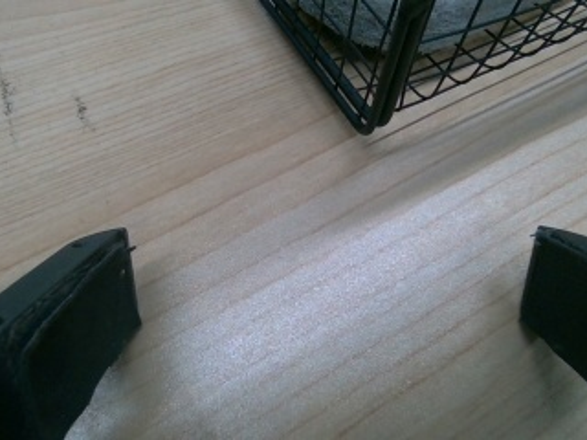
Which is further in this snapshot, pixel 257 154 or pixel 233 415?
pixel 257 154

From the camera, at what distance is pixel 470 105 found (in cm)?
12.6

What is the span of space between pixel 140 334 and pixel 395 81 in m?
0.08

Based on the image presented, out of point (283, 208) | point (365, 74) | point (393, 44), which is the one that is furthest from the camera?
point (365, 74)

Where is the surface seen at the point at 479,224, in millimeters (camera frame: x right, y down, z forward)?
(50, 1, 108)

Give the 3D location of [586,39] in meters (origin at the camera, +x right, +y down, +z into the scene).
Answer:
(0.102, -0.063, 0.140)

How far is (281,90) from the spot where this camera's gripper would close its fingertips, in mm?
52

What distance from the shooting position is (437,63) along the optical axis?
5.26 inches

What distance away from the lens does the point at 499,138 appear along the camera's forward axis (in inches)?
4.76

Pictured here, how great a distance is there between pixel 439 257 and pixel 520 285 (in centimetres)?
2.1

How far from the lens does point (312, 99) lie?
0.13 m

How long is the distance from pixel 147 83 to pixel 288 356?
0.10 meters

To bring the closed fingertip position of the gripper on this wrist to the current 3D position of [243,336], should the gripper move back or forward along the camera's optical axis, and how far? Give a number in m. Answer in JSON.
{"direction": "back", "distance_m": 0.020}

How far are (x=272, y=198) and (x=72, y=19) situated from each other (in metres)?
0.10

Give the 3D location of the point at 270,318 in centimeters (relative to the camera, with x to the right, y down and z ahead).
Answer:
(-0.6, 2.4, 9.6)

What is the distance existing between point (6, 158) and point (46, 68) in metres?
0.04

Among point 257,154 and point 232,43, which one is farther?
point 232,43

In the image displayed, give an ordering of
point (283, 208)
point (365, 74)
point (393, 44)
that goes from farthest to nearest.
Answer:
point (365, 74) → point (283, 208) → point (393, 44)

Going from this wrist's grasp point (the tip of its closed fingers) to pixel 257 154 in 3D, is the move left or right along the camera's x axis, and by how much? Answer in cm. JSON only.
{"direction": "left", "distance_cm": 1.8}

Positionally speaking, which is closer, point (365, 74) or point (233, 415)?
point (233, 415)

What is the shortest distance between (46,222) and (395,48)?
9.7cm

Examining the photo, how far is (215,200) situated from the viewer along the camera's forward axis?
10.9cm

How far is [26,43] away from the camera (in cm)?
13.5

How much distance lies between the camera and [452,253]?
0.341 ft

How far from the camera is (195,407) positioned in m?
0.09

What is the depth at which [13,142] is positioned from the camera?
0.383ft

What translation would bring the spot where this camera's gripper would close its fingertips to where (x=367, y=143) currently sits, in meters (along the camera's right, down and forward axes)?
(0.014, -0.030, 0.005)
